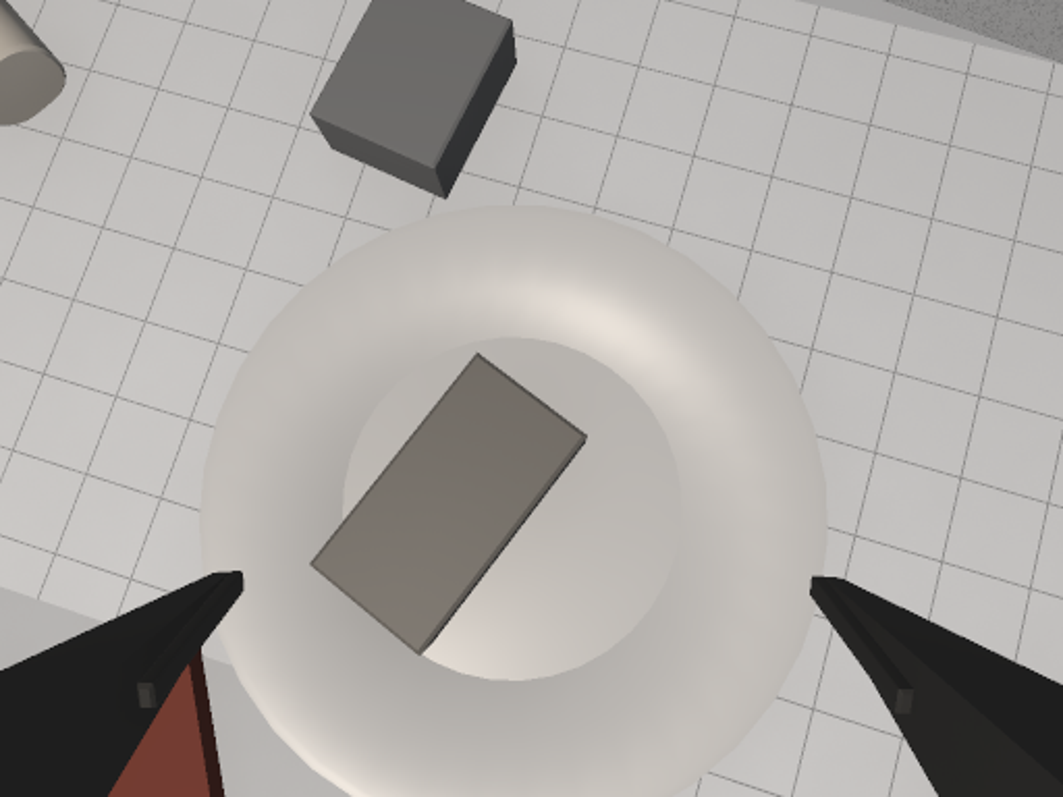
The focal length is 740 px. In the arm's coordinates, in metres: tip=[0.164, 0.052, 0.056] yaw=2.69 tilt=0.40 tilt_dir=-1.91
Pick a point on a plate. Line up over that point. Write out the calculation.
Plate: pixel (596, 580)
Going straight down, the gripper lands at: (541, 553)
Error right in the picture ≈ 0.017 m
Error up in the picture ≈ -0.008 m
Picture right, in the arm's axes = (cos(yaw), sin(yaw)) = (cos(2.69), sin(2.69)) = (-0.900, 0.436)
Picture up, in the arm's axes = (-sin(yaw), cos(yaw)) = (-0.436, -0.900)
Move = error right · picture right + error up · picture up = 0.017 · (-0.900, 0.436) + (-0.008) · (-0.436, -0.900) = (-0.012, 0.015) m
New position = tip + move = (0.164, 0.052) + (-0.012, 0.015) = (0.152, 0.067) m
Distance to move = √((-0.012)² + 0.015²) = 0.019 m
Lined up before moving (within 0.02 m)? 0.019 < 0.02, so yes
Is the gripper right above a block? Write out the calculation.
Block: pixel (449, 503)
Going straight down, the gripper lands at: (541, 553)
Error right in the picture ≈ -0.024 m
Error up in the picture ≈ 0.015 m
Picture right, in the arm's axes = (cos(yaw), sin(yaw)) = (cos(2.69), sin(2.69)) = (-0.900, 0.436)
Picture up, in the arm's axes = (-sin(yaw), cos(yaw)) = (-0.436, -0.900)
Move = error right · picture right + error up · picture up = -0.024 · (-0.900, 0.436) + 0.015 · (-0.436, -0.900) = (0.015, -0.024) m
New position = tip + move = (0.164, 0.052) + (0.015, -0.024) = (0.179, 0.028) m
Distance to move = √(0.015² + (-0.024)²) = 0.028 m
Lined up (within 0.02 m)? 0.028 ≥ 0.02, so no
